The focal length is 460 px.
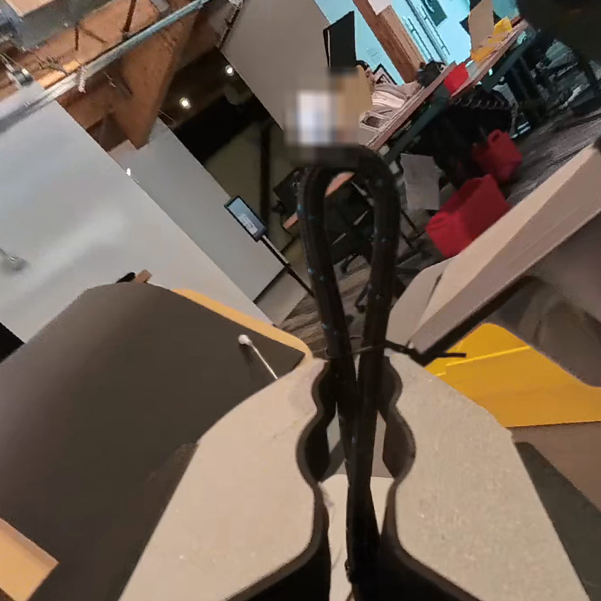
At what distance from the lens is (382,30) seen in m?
4.498

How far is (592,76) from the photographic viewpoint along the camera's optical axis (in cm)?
332.9

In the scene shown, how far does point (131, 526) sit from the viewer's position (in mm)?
73

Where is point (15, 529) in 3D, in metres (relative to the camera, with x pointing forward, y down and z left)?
(0.403, 0.207, 0.249)

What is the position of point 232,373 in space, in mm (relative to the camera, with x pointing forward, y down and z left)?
(490, 84, 68)

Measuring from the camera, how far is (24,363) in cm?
60.8

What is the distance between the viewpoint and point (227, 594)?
5.9cm

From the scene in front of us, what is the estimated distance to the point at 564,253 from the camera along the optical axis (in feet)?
0.391

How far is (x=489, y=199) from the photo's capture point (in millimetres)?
2885

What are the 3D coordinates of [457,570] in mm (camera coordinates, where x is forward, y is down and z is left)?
(58, 40, -23)

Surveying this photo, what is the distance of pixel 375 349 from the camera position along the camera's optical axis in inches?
4.75

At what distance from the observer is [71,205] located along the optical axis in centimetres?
480.9
